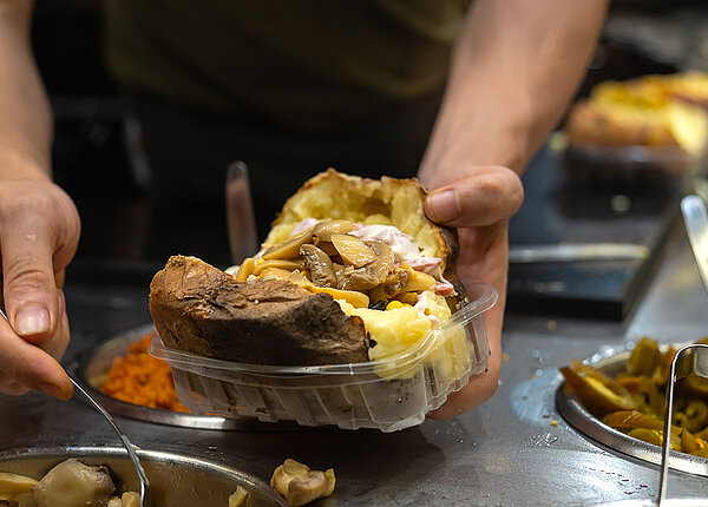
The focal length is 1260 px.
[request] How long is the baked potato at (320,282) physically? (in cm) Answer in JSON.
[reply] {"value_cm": 15.5}
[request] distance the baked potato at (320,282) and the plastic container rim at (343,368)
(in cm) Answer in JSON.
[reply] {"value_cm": 6.6}
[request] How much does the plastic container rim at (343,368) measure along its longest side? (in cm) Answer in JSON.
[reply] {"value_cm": 16.9}
